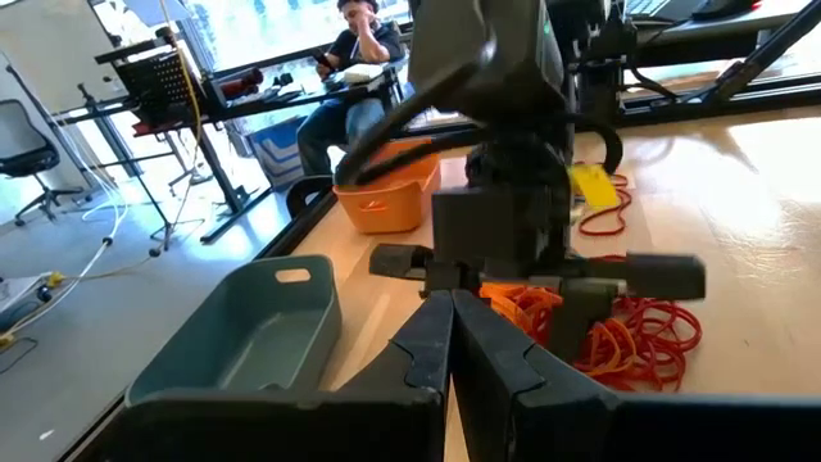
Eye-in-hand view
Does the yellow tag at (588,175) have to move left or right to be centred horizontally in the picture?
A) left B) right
A
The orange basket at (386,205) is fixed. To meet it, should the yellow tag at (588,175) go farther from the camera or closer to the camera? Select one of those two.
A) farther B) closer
A
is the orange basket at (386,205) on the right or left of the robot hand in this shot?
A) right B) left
B
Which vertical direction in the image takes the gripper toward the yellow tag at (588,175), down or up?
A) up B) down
A
